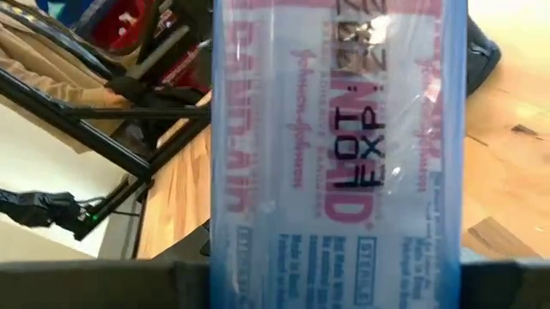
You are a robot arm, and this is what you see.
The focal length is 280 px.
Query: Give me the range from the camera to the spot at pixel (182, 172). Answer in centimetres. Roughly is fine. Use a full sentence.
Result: The spot at pixel (182, 172) lies at roughly 60 cm from the camera.
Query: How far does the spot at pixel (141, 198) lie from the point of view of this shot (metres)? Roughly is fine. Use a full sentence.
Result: The spot at pixel (141, 198) lies at roughly 0.66 m from the camera.
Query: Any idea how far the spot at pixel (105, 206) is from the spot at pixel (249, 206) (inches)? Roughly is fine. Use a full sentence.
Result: As the crow flies, the spot at pixel (105, 206) to the spot at pixel (249, 206) is 32 in.
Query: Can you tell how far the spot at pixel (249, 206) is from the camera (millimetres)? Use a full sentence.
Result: The spot at pixel (249, 206) sits 60 mm from the camera.
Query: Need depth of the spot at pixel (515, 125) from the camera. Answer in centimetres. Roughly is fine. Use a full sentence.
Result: The spot at pixel (515, 125) lies at roughly 23 cm from the camera.
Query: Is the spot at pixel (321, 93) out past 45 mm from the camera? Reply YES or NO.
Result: YES
